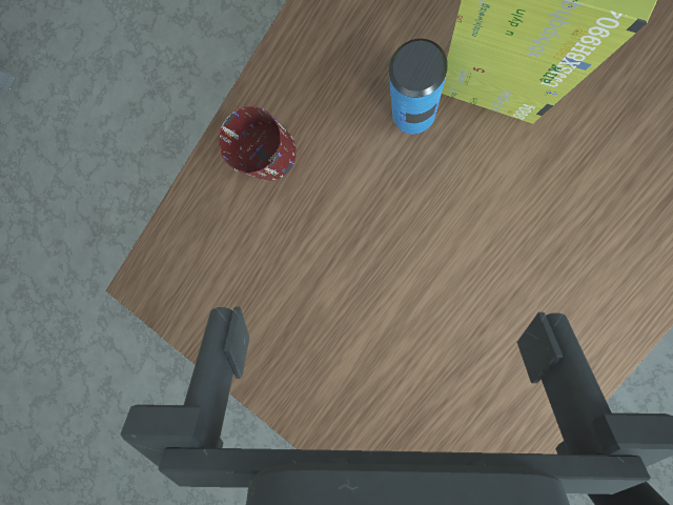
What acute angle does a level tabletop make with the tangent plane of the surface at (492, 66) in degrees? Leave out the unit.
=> 90
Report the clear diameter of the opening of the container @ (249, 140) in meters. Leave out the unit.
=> 0.075
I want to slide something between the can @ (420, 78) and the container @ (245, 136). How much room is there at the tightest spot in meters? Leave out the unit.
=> 0.129
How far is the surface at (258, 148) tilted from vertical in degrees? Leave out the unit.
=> 90
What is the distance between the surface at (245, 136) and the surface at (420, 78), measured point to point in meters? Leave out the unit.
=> 0.255
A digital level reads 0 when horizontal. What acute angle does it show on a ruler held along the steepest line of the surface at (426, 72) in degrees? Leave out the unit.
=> 0
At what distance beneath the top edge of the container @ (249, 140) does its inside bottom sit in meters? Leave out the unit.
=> 0.059
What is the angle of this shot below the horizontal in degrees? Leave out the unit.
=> 80
